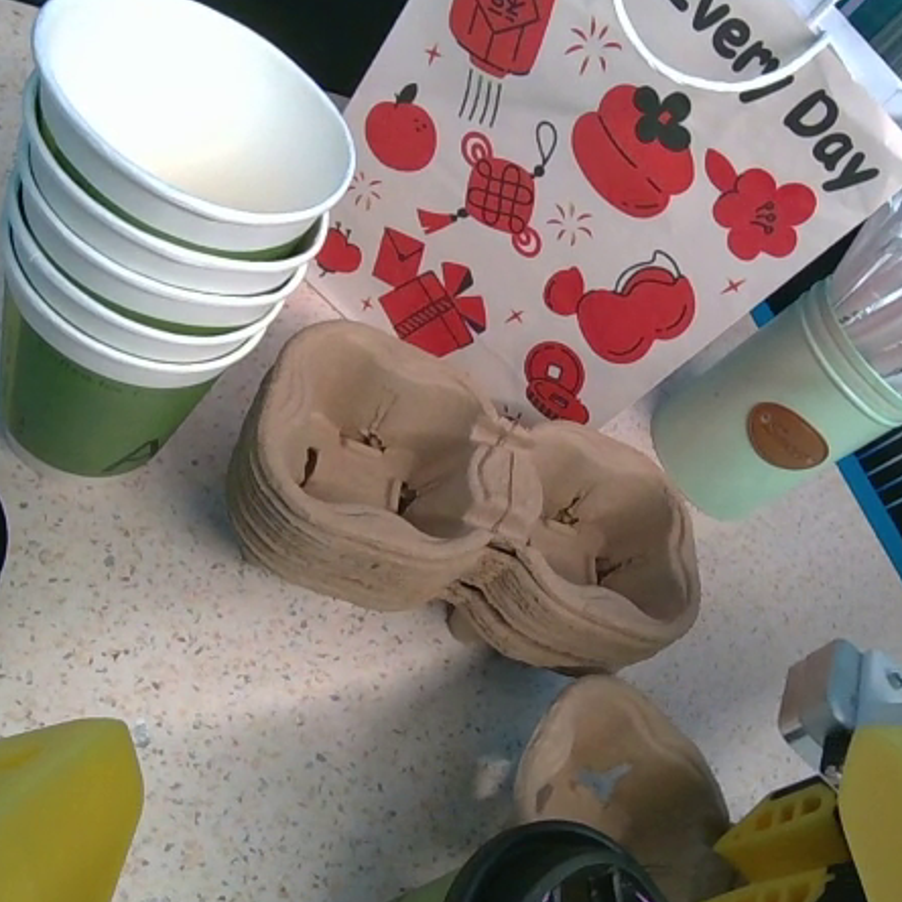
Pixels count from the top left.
I need the offset from my fingertips to the red-printed bag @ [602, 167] along my own left/right, up/down and forward/back axes. (in millimetres) Number only. Positive means right and up and forward.
=> [50, 33, 315]
I need the offset from my fingertips to the lid @ [551, 890] along my own left/right, up/down and forward/back axes. (in millimetres) Number only. Positive means right and up and forward.
=> [18, -130, 75]
Sideways adjustment for the brown pulp cup carrier @ [384, 488]? (in millimetres) Number only. Count right as positive.
=> -47
how far do the fingers have to go forward to get to the brown pulp cup carrier @ [384, 488]
(in millimetres) Number only.
=> 242
